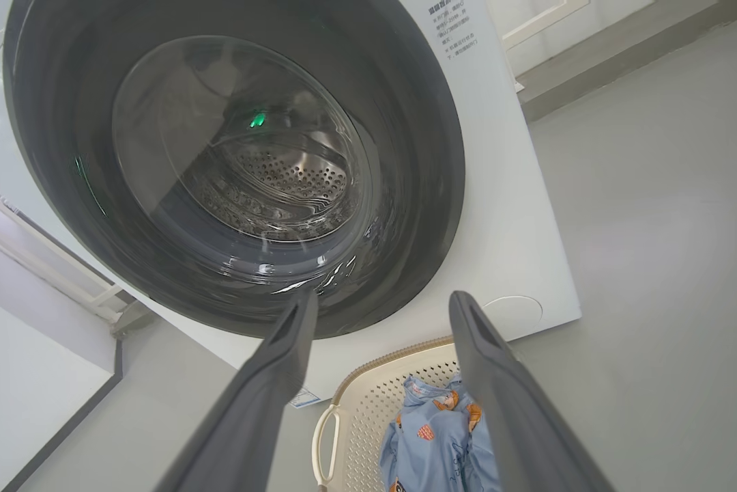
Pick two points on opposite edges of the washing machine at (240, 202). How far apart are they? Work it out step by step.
Actual size ≈ 69.0 cm
Endpoints: (11, 202), (549, 202)
Apparent size = 549 − 11 = 538 px
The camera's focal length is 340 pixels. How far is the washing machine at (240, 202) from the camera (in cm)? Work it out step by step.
Distance from the camera = focal length × actual size / apparent size = 340 × 69.0 / 538 = 43.6 cm
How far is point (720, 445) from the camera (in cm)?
35.9
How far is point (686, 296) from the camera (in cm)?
49.1
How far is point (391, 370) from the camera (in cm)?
54.9
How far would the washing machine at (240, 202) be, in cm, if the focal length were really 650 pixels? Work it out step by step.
Distance from the camera = focal length × actual size / apparent size = 650 × 69.0 / 538 = 83.4 cm
